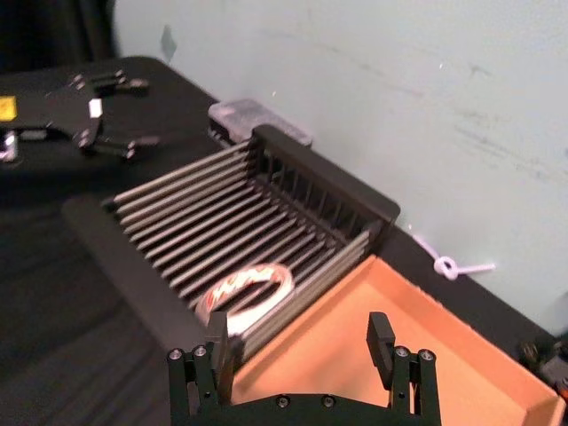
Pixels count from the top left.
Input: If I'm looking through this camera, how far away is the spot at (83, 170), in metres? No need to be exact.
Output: 0.49 metres
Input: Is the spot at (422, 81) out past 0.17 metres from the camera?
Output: Yes
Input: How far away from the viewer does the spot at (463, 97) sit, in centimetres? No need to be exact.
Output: 35 centimetres
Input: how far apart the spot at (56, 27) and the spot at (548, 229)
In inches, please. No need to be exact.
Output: 41 inches
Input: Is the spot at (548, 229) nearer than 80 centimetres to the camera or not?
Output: Yes
